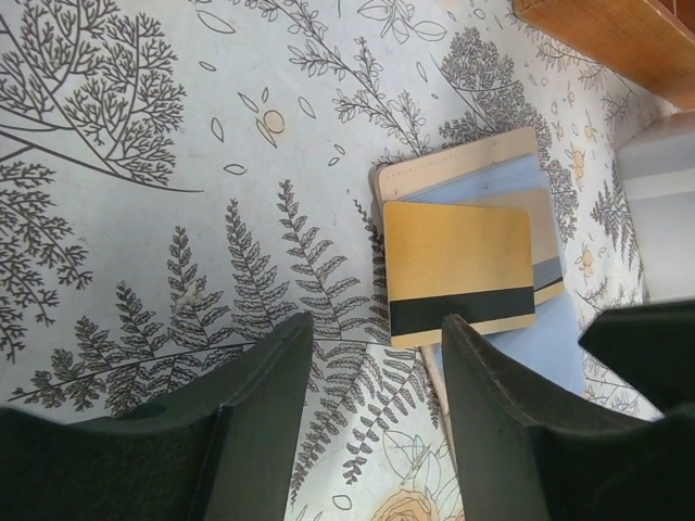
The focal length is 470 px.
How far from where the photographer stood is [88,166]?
0.120 m

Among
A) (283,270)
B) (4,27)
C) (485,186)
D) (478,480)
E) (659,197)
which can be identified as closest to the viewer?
(478,480)

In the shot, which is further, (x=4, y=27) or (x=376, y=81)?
(x=376, y=81)

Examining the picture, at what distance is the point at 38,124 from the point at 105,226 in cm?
2.7

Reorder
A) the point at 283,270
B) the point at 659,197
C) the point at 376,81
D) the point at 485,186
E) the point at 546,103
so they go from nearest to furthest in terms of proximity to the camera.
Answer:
the point at 283,270 → the point at 376,81 → the point at 485,186 → the point at 546,103 → the point at 659,197

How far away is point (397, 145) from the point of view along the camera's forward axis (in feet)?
0.599

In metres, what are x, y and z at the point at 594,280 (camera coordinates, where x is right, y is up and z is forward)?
(0.153, -0.012, 0.276)

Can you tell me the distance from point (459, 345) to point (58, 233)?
10.0 cm

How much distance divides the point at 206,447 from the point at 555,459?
0.044 metres

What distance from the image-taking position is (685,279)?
0.298 metres

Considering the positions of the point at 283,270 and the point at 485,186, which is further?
the point at 485,186

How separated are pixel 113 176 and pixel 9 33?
0.037 m

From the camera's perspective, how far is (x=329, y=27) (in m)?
0.166

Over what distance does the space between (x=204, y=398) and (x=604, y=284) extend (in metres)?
0.276

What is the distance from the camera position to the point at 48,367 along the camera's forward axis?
0.114 m

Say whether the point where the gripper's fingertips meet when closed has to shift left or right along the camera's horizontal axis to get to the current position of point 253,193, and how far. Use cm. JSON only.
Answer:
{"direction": "left", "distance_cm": 3.8}

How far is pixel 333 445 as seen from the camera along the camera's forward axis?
15.9 cm

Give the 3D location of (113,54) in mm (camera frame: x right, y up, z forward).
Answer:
(-60, 53, 125)

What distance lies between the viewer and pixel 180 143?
134mm

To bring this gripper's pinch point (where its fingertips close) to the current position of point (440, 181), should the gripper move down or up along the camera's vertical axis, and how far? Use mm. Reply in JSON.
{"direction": "up", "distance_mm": 52}

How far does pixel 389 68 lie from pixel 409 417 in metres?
0.136

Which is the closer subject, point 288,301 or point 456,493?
point 288,301

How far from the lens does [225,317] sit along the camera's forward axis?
139mm

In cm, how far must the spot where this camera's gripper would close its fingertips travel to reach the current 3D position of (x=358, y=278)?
2.5

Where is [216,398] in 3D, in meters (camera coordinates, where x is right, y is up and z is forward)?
(-0.022, -0.024, 0.082)

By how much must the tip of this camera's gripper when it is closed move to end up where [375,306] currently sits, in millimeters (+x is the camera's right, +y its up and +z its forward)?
(1, 3, 24)

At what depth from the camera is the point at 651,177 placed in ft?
0.938
